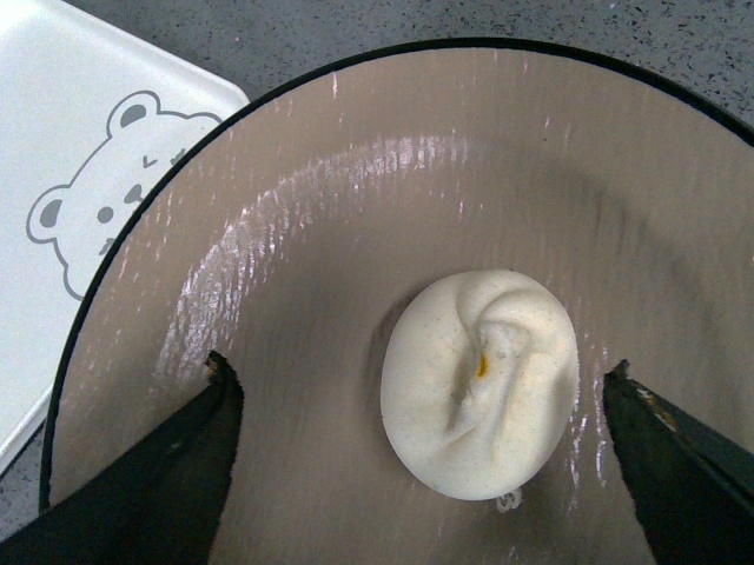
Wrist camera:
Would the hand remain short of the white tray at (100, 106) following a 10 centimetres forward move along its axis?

yes

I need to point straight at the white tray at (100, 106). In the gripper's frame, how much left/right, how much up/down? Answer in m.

left by 0.170 metres, up by 0.026 metres

